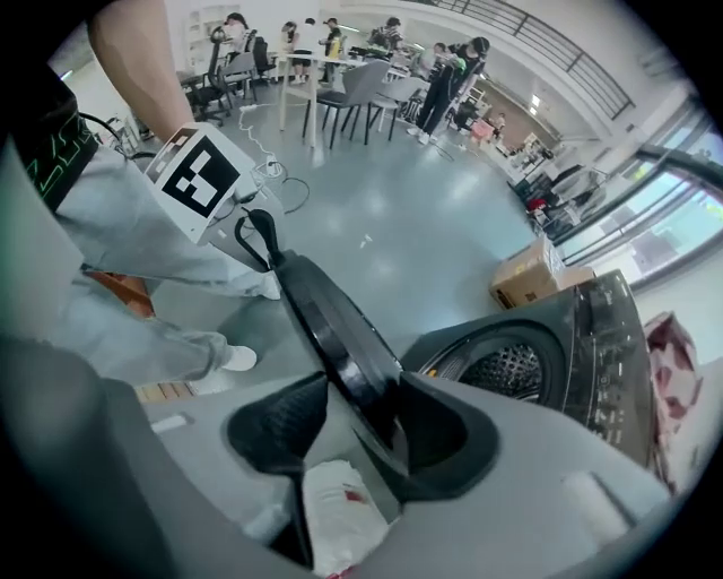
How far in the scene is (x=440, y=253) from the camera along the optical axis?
1124mm

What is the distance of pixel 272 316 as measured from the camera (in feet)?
2.398

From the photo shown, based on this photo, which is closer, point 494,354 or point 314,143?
point 494,354

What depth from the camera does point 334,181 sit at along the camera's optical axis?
3.650 feet

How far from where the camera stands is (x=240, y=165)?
0.110 m

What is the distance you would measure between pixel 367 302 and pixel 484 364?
1.914ft

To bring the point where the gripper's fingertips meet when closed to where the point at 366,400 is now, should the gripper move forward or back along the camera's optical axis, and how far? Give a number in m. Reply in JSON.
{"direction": "back", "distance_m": 0.019}

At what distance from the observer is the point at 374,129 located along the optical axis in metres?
1.606

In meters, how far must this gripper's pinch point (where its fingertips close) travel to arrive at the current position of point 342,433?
0.767

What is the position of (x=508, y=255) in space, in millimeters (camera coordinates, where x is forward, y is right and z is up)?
(1407, 1464, 339)

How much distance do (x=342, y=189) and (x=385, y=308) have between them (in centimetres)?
86.8

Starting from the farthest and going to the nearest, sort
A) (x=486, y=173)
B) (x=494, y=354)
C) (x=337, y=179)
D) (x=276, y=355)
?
(x=486, y=173), (x=337, y=179), (x=276, y=355), (x=494, y=354)

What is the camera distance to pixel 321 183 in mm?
1073

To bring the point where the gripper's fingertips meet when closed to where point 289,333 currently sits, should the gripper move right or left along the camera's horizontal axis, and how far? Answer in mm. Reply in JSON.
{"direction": "left", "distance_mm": 326}

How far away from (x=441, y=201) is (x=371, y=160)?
0.730m

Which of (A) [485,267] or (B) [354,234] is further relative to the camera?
(A) [485,267]

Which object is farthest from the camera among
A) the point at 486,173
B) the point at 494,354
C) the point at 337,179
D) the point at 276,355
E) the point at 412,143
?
the point at 486,173

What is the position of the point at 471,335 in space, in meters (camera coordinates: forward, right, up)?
(0.527, 0.374, -0.162)

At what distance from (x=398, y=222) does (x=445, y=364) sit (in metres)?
0.931

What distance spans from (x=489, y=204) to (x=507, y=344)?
2064mm

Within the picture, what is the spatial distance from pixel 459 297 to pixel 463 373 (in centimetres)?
61.9

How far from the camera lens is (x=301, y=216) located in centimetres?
94.3

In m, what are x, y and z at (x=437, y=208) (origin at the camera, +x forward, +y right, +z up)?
(1.307, 0.626, 0.676)

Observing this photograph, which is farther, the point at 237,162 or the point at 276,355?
the point at 276,355

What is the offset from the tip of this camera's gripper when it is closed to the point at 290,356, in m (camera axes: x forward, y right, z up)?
(0.590, -0.314, -0.248)

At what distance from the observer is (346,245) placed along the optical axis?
952 millimetres

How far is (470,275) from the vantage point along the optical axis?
3.736 ft
